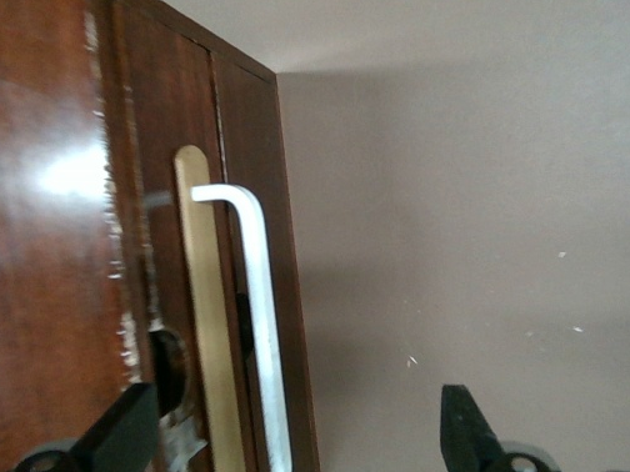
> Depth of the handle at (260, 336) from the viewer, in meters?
about 0.241 meters
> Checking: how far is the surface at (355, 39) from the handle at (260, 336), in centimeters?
about 24.2 centimeters
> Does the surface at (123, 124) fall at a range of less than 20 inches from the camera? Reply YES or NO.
YES
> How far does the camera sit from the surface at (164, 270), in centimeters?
about 21.7 centimeters
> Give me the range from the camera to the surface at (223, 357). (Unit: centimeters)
about 25.5 centimeters
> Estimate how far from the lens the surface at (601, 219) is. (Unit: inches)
about 13.0 inches
